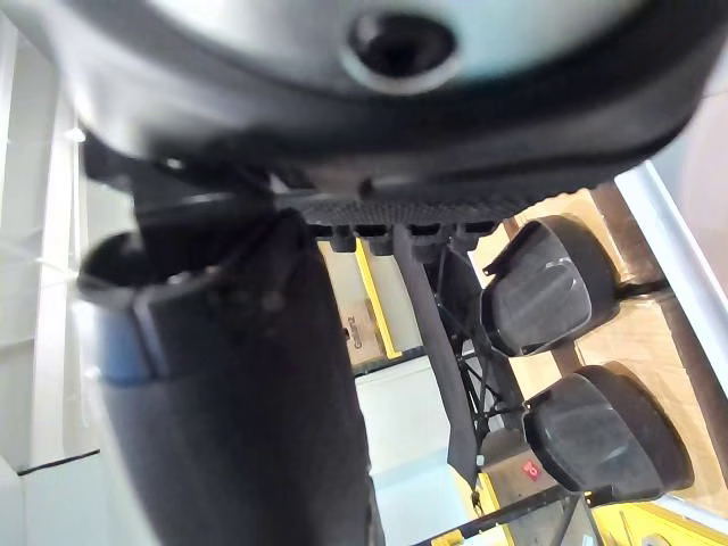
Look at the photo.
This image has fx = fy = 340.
**Question:** Depth check: which is nearer the camera, the spot at pixel (x=203, y=444) or the spot at pixel (x=589, y=233)?
(a) the spot at pixel (x=589, y=233) (b) the spot at pixel (x=203, y=444)
**Answer:** b

**Question:** Between the spot at pixel (x=360, y=132) and the spot at pixel (x=593, y=436), which is nearer the lens?
(a) the spot at pixel (x=593, y=436) (b) the spot at pixel (x=360, y=132)
**Answer:** b

**Question:** Let me know the depth of the spot at pixel (x=530, y=232).
(a) 9.5 inches (b) 16.3 inches
**Answer:** b

**Question:** Please compute the straight-line distance between the spot at pixel (x=676, y=422) and the spot at pixel (x=593, y=436).
(a) 8.3 inches (b) 4.1 inches
**Answer:** b

**Question:** How far into the scene is the spot at pixel (x=187, y=159), counting from the camera?
(a) 2.0 inches (b) 1.2 inches (c) 0.4 inches (d) 0.7 inches
**Answer:** a

**Question:** What's the depth of the spot at pixel (x=676, y=422) in this frame?
(a) 78.0 inches (b) 42.2 inches (c) 12.4 inches (d) 22.9 inches
**Answer:** c

